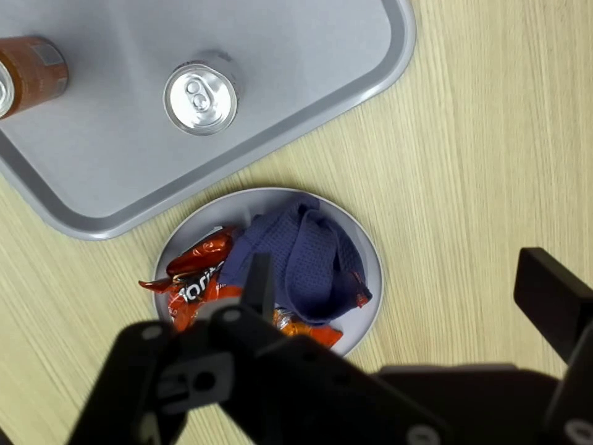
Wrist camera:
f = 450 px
<question>Hey, which is nearer the camera, the orange can at 29,74 or the red chip bag at 198,290? Reply in plain English.</question>
<answer>Going with the orange can.</answer>
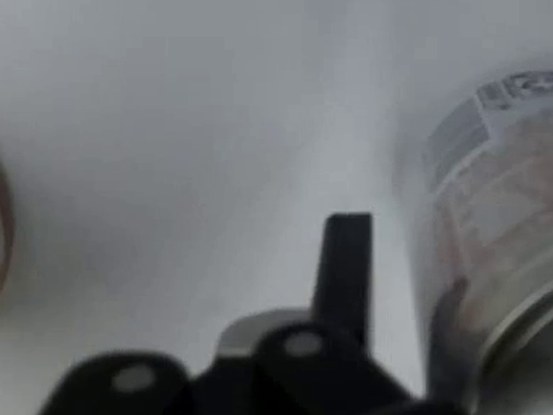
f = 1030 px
<question>Hey, which is nearer the camera, point 492,326 or point 171,235? Reply in plain English.</question>
<answer>Going with point 492,326.</answer>
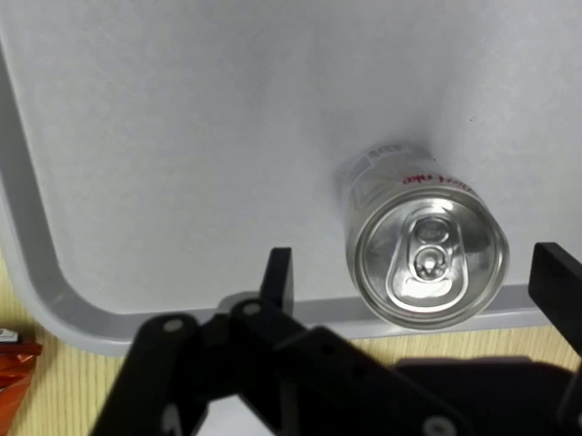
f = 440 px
<question>Hey, which is nearer the camera, the can at 430,260 or point 310,343? Reply in plain English.</question>
<answer>Going with point 310,343.</answer>
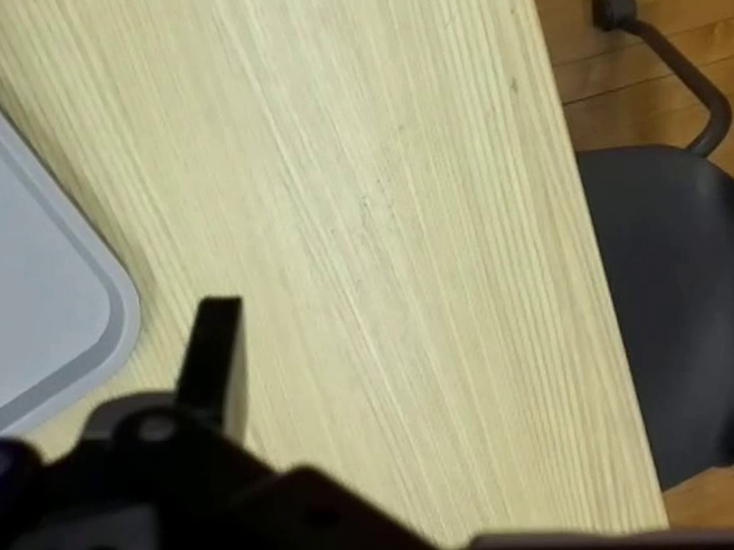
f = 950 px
<question>Hey, which is nearer the camera, point 458,351 or point 21,89? Reply in plain English.</question>
<answer>Going with point 21,89.</answer>
